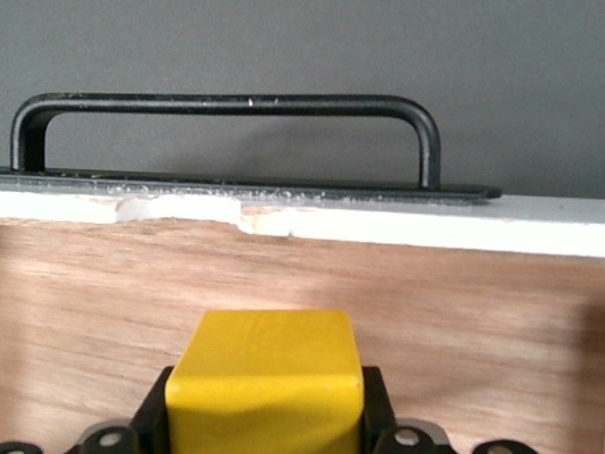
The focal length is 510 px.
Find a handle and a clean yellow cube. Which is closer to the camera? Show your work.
Handle: pixel (40, 110), depth ≈ 19.3 cm
Clean yellow cube: pixel (262, 392), depth ≈ 12.6 cm
Comparison: 12.6 < 19.3
Answer: clean yellow cube
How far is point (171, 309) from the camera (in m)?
0.225
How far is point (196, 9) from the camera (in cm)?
31.8
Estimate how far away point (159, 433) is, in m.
0.129
